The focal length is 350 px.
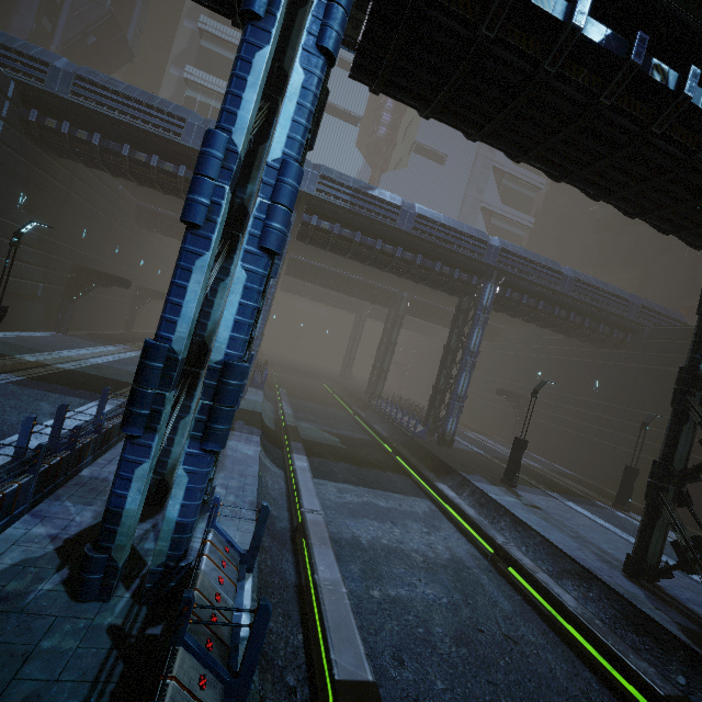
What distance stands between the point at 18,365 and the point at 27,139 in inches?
477

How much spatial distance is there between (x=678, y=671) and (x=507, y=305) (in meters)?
19.3

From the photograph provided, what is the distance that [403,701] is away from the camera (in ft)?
19.3

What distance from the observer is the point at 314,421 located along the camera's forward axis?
2464 cm

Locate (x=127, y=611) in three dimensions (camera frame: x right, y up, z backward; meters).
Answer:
(-3.09, -3.61, -4.86)

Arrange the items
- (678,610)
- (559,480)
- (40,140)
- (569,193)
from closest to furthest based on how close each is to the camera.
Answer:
(678,610) → (40,140) → (559,480) → (569,193)

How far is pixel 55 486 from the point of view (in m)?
6.95

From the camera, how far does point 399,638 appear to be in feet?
23.7

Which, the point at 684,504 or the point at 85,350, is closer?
the point at 684,504

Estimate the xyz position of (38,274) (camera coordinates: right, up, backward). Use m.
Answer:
(-18.78, 4.59, -21.12)

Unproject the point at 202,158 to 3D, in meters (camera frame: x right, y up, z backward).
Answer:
(-2.02, 2.62, -4.78)

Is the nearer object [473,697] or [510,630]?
[473,697]

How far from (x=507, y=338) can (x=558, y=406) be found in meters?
10.9

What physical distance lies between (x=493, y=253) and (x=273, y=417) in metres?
17.2

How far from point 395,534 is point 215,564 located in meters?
7.73

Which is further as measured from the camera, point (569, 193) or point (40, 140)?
point (569, 193)

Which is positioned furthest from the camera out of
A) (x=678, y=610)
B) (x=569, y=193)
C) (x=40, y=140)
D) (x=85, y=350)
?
(x=569, y=193)

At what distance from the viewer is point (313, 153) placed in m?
44.2

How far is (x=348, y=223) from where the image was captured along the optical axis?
20.3m

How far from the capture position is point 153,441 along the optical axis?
4871 millimetres

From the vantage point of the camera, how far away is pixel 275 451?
15875 mm

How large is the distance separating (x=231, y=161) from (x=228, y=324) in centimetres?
225

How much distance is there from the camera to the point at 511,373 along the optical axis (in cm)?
3759
